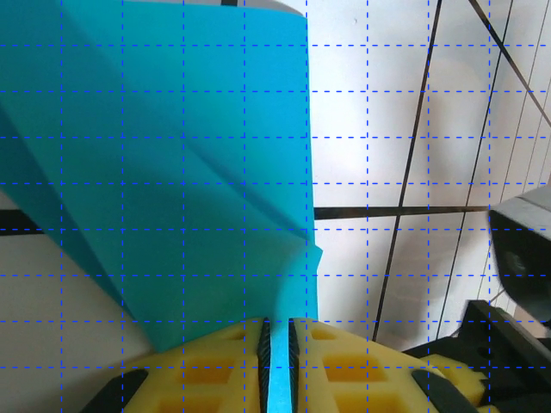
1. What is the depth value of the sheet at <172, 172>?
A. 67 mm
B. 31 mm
A
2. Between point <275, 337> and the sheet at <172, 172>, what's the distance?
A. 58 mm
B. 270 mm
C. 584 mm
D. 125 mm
A
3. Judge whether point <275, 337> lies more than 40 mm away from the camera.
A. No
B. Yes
B
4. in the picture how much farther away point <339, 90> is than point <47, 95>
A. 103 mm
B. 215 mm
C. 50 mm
C
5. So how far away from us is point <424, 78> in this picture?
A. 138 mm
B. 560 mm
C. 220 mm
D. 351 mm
A
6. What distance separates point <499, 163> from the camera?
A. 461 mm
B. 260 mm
B
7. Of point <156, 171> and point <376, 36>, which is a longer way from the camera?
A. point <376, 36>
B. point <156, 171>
A
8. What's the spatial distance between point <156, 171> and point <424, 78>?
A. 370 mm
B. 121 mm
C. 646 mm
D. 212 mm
B
